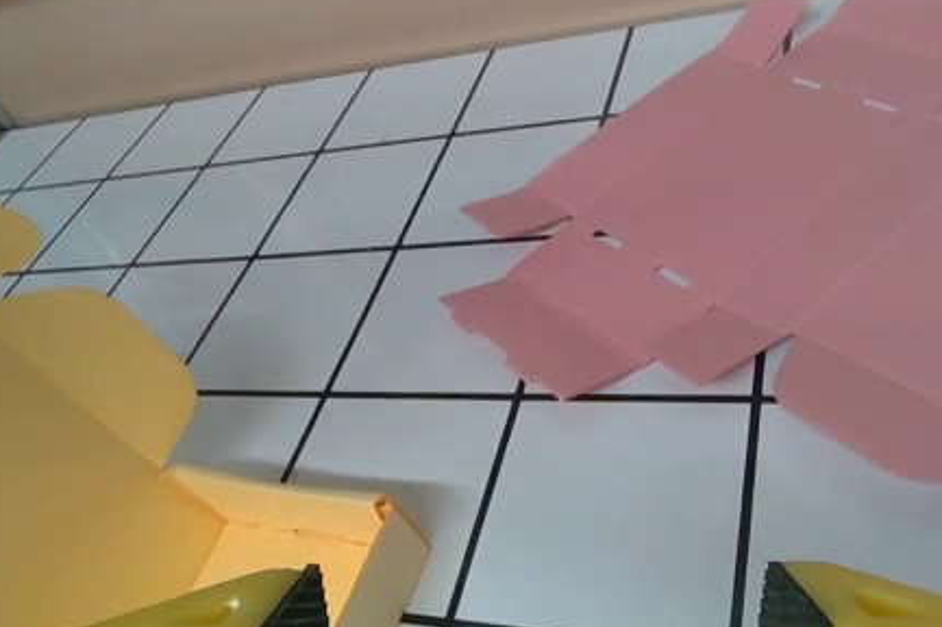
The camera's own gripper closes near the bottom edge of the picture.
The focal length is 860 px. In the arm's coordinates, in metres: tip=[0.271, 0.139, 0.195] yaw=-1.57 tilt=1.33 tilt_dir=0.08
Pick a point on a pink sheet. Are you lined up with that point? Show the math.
Pink sheet: at (916, 229)
Going straight down, the gripper lands: below the picture
Gap right in the picture ≈ 0.111 m
Gap up in the picture ≈ 0.238 m
Picture right, in the arm's axes = (cos(yaw), sin(yaw)) = (cos(-1.57), sin(-1.57)) = (0.001, -1.000)
Picture up, in the arm's axes = (-sin(yaw), cos(yaw)) = (1.000, 0.001)
Move = gap right * picture right + gap up * picture up = 0.111 * (0.001, -1.000) + 0.238 * (1.000, 0.001) = (0.238, -0.111) m
New position = tip + move = (0.271, 0.139) + (0.238, -0.111) = (0.509, 0.028) m
Distance to move = sqrt(0.238^2 + (-0.111)^2) = 0.263 m
Lined up (within 0.02 m)? 0.263 >= 0.02, so no
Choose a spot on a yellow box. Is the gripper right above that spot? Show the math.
Yellow box: at (27, 460)
Going straight down, the gripper lands: below the picture
Gap right in the picture ≈ -0.209 m
Gap up in the picture ≈ 0.134 m
Picture right, in the arm's axes = (cos(yaw), sin(yaw)) = (cos(-1.57), sin(-1.57)) = (0.001, -1.000)
Picture up, in the arm's axes = (-sin(yaw), cos(yaw)) = (1.000, 0.001)
Move = gap right * picture right + gap up * picture up = -0.209 * (0.001, -1.000) + 0.134 * (1.000, 0.001) = (0.134, 0.209) m
New position = tip + move = (0.271, 0.139) + (0.134, 0.209) = (0.405, 0.348) m
Distance to move = sqrt(0.134^2 + 0.209^2) = 0.248 m
Lined up (within 0.02 m)? 0.248 >= 0.02, so no
